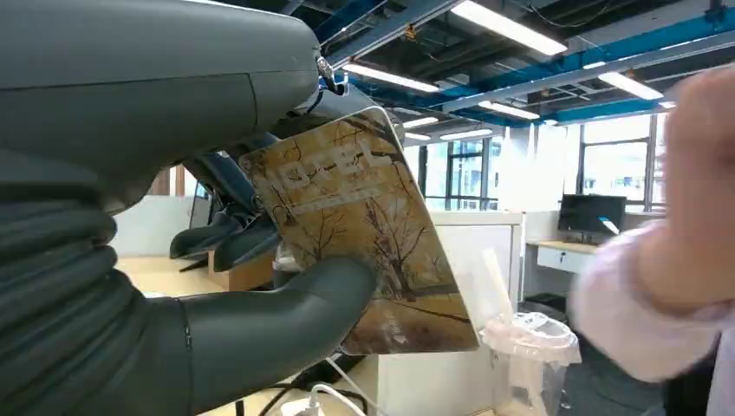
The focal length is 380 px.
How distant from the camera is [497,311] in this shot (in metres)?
0.413

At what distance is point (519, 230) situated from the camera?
444 mm
